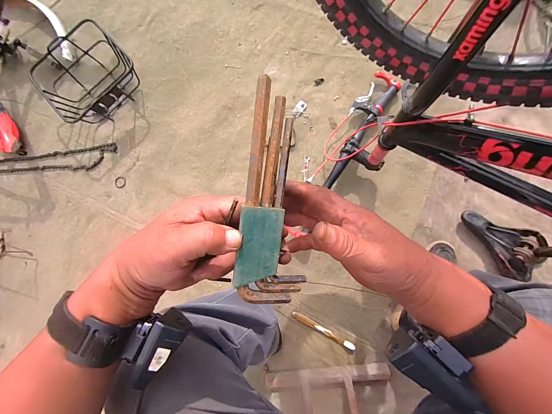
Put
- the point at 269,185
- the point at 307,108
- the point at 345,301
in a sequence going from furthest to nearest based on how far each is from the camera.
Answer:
the point at 307,108 → the point at 345,301 → the point at 269,185

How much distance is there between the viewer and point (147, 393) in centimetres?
26.9

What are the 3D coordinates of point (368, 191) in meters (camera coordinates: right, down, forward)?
(0.268, -0.045, 0.752)

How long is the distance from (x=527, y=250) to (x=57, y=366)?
900 mm

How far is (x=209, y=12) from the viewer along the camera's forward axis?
2.743 feet

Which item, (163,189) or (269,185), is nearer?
(269,185)

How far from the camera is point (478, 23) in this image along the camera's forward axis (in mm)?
242

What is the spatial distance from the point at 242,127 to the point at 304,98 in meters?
0.217

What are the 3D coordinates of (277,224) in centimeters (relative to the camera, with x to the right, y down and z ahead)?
(0.1, 1.4, 20.8)

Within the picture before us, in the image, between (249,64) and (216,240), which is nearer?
(216,240)

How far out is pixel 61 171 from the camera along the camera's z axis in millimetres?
795

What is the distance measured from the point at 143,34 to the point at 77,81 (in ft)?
0.864

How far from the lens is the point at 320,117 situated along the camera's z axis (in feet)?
2.589

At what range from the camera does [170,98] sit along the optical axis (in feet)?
2.662

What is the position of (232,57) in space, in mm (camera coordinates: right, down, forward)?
(-143, -490, 824)

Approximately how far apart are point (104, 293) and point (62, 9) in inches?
45.12

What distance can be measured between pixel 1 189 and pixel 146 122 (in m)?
0.512

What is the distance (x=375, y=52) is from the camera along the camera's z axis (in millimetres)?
378

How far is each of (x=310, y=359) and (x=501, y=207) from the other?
2.248 ft

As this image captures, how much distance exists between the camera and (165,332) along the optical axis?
0.751 feet

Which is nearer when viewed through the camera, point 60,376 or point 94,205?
point 60,376

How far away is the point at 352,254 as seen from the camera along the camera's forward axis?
19.6 centimetres

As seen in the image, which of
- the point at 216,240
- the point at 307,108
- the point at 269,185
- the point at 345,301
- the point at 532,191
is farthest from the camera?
the point at 307,108
